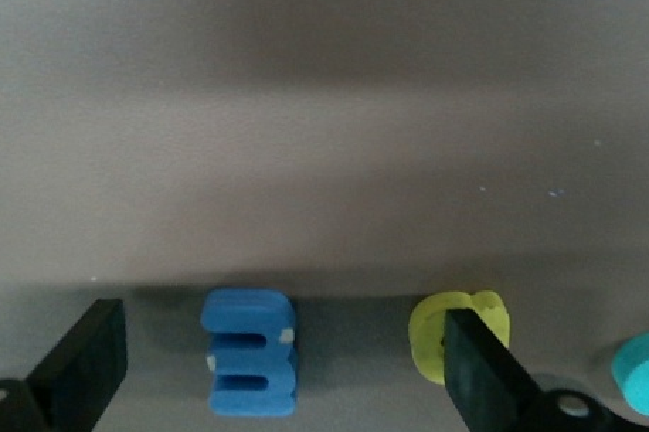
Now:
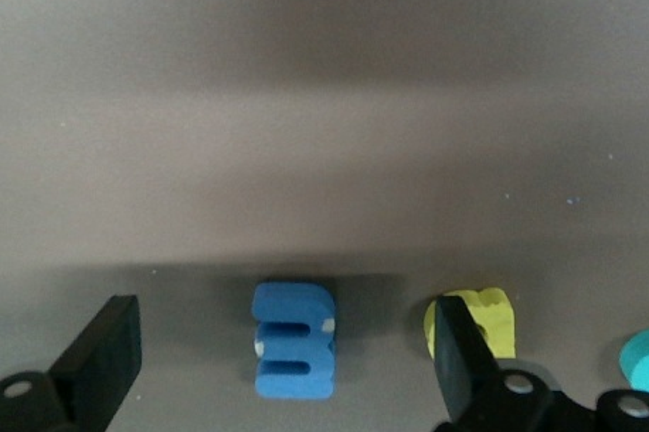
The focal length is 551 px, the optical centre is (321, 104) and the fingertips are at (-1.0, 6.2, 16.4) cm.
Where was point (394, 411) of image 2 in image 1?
[366, 428]
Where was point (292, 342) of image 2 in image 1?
[247, 354]
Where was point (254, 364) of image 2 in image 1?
[207, 379]
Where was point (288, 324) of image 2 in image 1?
[241, 335]
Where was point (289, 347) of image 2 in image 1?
[245, 360]
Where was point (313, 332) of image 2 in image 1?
[270, 343]
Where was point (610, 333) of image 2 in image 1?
[601, 339]
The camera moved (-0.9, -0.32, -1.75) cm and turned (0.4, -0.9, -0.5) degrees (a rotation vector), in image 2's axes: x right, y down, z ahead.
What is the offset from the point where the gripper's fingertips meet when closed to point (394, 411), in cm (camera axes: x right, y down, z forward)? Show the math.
In image 1: (366, 428)
Lens distortion: small
Without the rotation = (366, 428) rotated by (-0.4, 0.9, 0.5) degrees = (372, 434)
Shift in y = 434 − 411 = 23 px
Pixels from centre = 434 − 104 = 330 px
Depth = (focal length × move down − pixels from centre × move ahead) ÷ shift = (551 × (-0.32) − 330 × (-1.75)) ÷ 23 = (-176.32 − (-577.5)) ÷ 23 = 401.18 ÷ 23 = 17.4 cm
Right of the camera = (x − centre x) × depth ÷ focal length = (394 − 321) × 17.4 ÷ 551 = 2.3 cm
Down from the camera = (y − centre y) × depth ÷ focal length = (411 − 104) × 17.4 ÷ 551 = 9.7 cm
From the fingertips = (right, down, depth) − fingertips = (2.3, 9.7, 17.4) − (-1.0, 6.2, 16.4) = (3.3, 3.5, 1.0) cm
Would the fingertips close on that exact spot? no
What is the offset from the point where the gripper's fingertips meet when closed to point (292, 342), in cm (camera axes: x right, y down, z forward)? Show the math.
In image 1: (247, 354)
Lens distortion: small
Without the rotation = (247, 354) rotated by (-0.4, 0.9, 0.5) degrees = (253, 358)
Shift in x = 253 − 292 = -39 px
Pixels from centre = 253 − 321 = -68 px
Depth = (focal length × move right − pixels from centre × move ahead) ÷ shift = (551 × (-0.9) − (-68) × (-1.75)) ÷ (-39) = (-495.9 − 119) ÷ (-39) = -614.9 ÷ (-39) = 15.8 cm
Right of the camera = (x − centre x) × depth ÷ focal length = (292 − 321) × 15.8 ÷ 551 = -0.8 cm
Down from the camera = (y − centre y) × depth ÷ focal length = (342 − 104) × 15.8 ÷ 551 = 6.8 cm
From the fingertips = (right, down, depth) − fingertips = (-0.8, 6.8, 15.8) − (-1.0, 6.2, 16.4) = (0.2, 0.6, -0.6) cm
Would the fingertips close on that exact spot? yes
